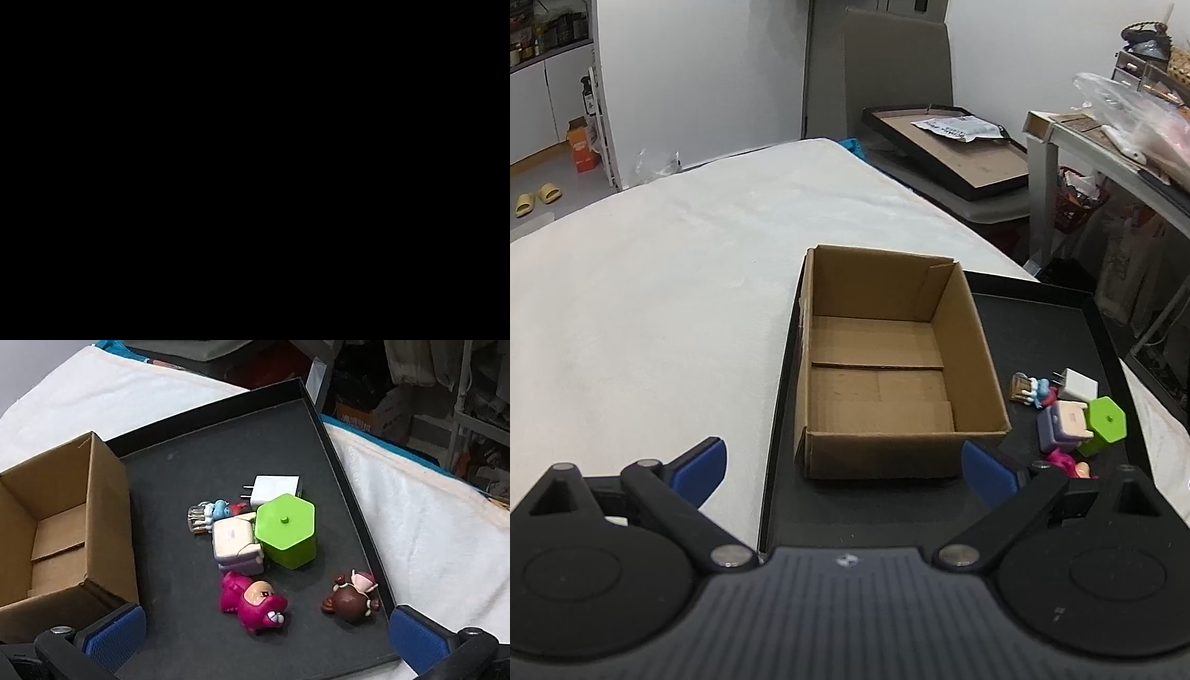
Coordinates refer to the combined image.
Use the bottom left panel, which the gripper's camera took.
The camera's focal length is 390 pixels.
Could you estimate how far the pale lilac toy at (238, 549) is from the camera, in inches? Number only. 12.7
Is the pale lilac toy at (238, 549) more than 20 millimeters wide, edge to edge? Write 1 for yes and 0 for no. 1
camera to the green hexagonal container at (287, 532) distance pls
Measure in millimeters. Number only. 318
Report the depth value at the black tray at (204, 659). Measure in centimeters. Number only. 31.3
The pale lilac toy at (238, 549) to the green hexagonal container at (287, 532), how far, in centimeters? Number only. 4.4
